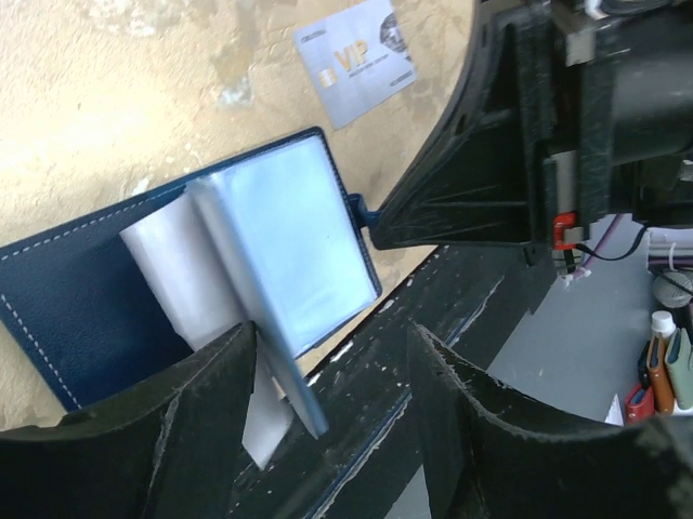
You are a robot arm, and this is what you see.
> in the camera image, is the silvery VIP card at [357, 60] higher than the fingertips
yes
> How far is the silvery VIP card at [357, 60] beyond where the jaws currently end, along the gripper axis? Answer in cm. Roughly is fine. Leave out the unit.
17
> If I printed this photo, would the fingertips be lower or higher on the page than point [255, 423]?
higher
